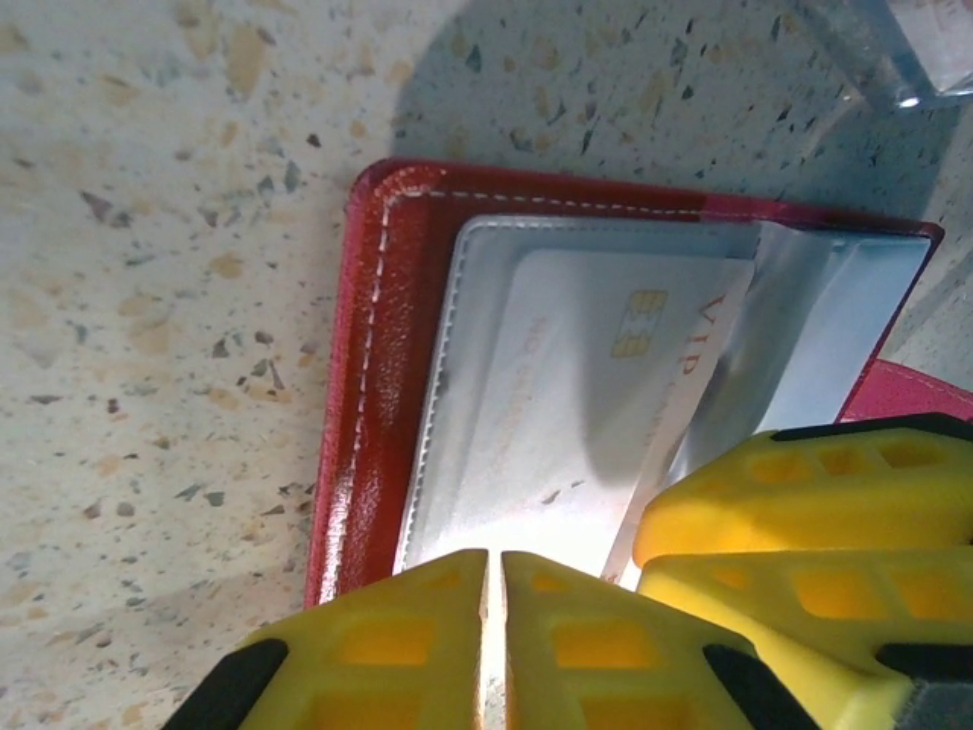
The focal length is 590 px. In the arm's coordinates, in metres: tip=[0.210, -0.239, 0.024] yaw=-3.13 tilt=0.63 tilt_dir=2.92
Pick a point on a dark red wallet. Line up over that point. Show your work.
Dark red wallet: at (411, 209)
Where the gripper would land: (445, 520)
Gap right in the picture ≈ -0.005 m
Gap up in the picture ≈ 0.060 m
Picture right, in the arm's axes = (cos(yaw), sin(yaw)) = (cos(-3.13), sin(-3.13)) = (-1.000, -0.012)
Picture up, in the arm's axes = (-sin(yaw), cos(yaw)) = (0.012, -1.000)
Move = gap right × picture right + gap up × picture up = -0.005 × (-1.000, -0.012) + 0.060 × (0.012, -1.000) = (0.006, -0.060) m
New position = tip + move = (0.210, -0.239) + (0.006, -0.060) = (0.216, -0.299) m
Distance to move = √(0.006² + (-0.060)²) = 0.060 m
Lined up already (within 0.02 m)? 0.060 ≥ 0.02, so no
